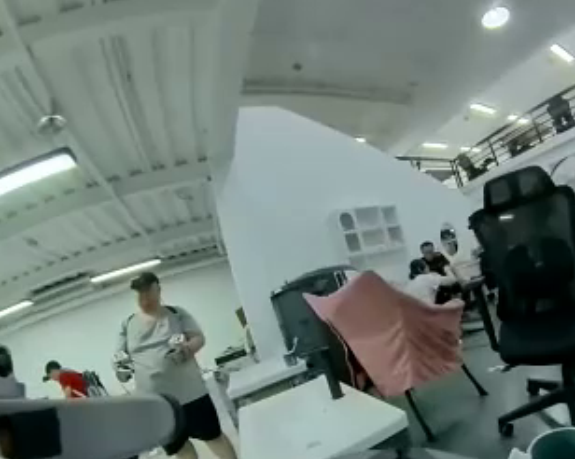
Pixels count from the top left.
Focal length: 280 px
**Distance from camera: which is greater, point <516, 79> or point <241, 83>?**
Probably point <516, 79>.

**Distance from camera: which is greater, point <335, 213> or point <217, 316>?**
Probably point <217, 316>.

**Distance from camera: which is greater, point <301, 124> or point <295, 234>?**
Probably point <301, 124>.

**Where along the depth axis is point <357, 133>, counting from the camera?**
It's about 27.6 ft away.

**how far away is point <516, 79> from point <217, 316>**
Just about 27.8 ft.

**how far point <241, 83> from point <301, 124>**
Approximately 7.2 ft.

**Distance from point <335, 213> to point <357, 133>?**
18.3 ft or so.

